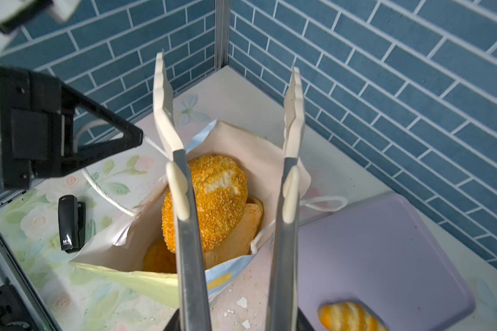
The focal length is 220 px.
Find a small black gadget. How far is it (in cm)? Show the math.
Location: (71, 223)
Opposite edges: (72, 195), (72, 252)
Size in pixels = 252 - 195 = 57 px
Physical size: about 10.5 cm
Distance = focal length * physical size / size in pixels = 220 * 10.5 / 57 = 40.5 cm
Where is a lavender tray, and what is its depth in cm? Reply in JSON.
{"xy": [392, 251], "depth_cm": 51.0}
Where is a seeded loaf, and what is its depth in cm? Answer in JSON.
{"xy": [213, 196], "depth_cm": 25.0}
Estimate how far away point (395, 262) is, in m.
0.500
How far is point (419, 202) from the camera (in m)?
0.570
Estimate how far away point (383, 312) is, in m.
0.452
